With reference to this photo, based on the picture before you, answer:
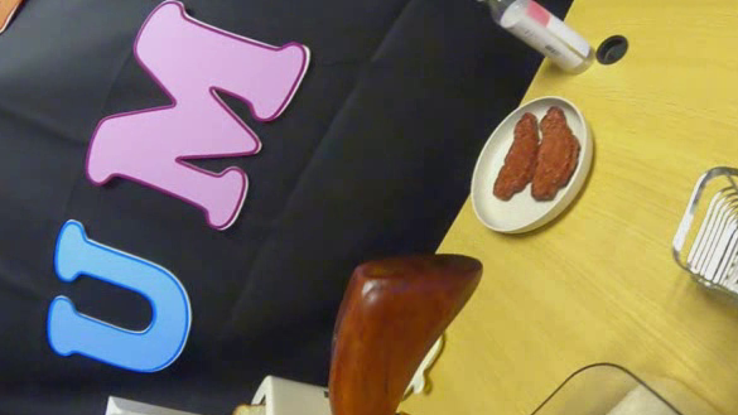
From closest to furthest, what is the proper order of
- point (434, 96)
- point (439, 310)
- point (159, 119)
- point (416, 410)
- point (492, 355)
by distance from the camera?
point (439, 310), point (492, 355), point (416, 410), point (159, 119), point (434, 96)

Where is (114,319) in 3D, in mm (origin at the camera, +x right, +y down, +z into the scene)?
(-510, 243, 661)

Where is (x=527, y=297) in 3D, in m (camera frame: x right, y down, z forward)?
(0.179, 0.112, 0.420)

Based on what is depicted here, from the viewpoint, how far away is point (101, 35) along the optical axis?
21.26 inches

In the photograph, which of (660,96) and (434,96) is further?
(434,96)

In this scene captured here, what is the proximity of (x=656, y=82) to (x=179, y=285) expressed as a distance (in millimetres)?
814

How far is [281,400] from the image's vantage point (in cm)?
58.9

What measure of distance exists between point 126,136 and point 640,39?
0.78 metres

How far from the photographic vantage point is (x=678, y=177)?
290 mm

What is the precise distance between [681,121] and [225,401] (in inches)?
37.07

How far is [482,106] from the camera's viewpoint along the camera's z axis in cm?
69.9

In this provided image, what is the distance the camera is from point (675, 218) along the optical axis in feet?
0.92

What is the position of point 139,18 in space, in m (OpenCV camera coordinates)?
(-0.394, -0.384, 0.548)

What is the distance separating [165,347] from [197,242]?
0.883 feet

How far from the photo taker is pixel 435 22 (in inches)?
25.32

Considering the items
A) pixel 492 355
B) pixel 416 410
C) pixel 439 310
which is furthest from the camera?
pixel 416 410

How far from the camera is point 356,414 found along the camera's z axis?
0.10 m

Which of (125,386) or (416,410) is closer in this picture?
(416,410)

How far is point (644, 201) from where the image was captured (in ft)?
1.05

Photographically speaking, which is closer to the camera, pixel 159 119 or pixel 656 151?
pixel 656 151

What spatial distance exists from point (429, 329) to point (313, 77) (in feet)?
2.04

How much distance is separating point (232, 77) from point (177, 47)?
12.1 cm

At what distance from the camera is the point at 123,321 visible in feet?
2.19
